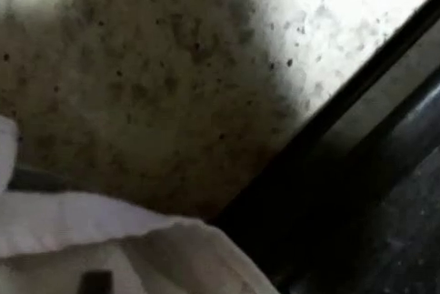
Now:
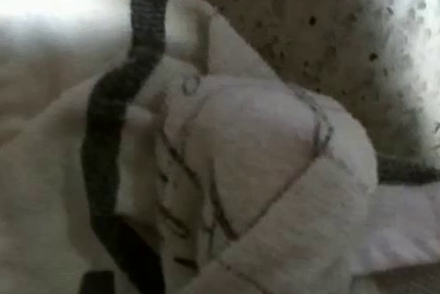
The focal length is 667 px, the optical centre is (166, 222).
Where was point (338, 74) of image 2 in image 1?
[30, 100]
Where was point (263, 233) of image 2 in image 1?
out of view
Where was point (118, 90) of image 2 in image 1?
out of view
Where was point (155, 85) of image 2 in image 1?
out of view
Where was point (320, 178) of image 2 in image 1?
out of view
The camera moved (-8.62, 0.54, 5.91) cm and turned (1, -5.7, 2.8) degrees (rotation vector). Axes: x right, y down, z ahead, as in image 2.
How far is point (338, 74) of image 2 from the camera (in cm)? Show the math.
Same point in image 1: (30, 100)
Lens distortion: small
Corrected for the turn = (30, 100) rotated by (-1, 5.7, -2.8) degrees = (93, 119)
Shift in x = 93 - 338 = -245 px
Pixels from centre = 93 - 166 = -73 px
Depth = (focal length * move right - pixels from centre * move ahead) / shift = (667 * (-8.62) - (-73) * 5.91) / (-245) = (-5749.54 - (-431.43)) / (-245) = -5318.11 / (-245) = 21.7 cm
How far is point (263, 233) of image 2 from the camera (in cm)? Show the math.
Same point in image 1: out of view, so can't triangulate
Depth ~ 15.9 cm
